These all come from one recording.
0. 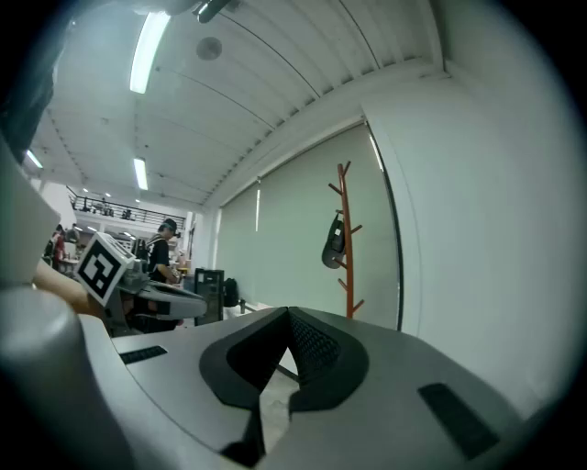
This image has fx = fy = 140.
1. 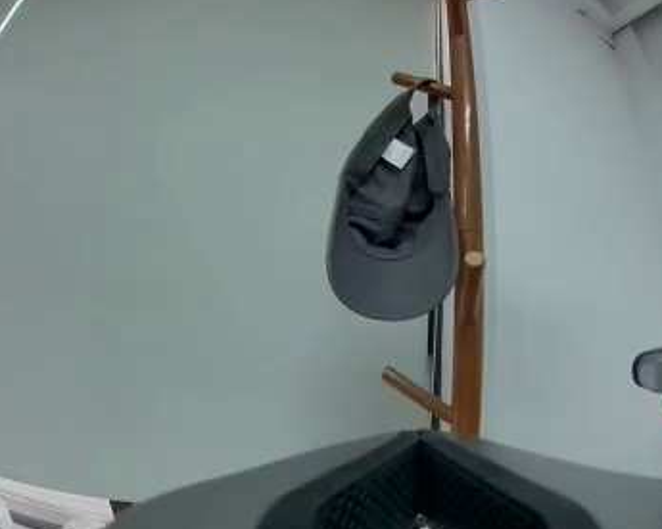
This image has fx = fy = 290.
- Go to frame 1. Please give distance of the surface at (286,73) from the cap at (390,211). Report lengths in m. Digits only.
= 0.730
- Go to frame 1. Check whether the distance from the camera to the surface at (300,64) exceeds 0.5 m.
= Yes
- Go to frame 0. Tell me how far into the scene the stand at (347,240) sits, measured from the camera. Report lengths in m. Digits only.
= 0.650
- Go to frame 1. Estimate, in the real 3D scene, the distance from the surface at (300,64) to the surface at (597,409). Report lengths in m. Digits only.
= 1.438
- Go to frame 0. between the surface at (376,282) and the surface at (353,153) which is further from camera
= surface at (353,153)
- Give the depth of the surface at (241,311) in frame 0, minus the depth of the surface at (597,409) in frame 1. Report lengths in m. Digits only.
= 1.312
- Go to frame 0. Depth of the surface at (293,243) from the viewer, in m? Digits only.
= 1.581
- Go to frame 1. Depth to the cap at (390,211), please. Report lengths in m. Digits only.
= 0.333
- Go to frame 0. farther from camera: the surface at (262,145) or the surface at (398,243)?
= surface at (262,145)
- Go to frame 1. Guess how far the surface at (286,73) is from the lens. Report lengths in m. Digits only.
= 0.815
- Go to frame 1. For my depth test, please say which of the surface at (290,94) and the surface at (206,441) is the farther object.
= surface at (290,94)
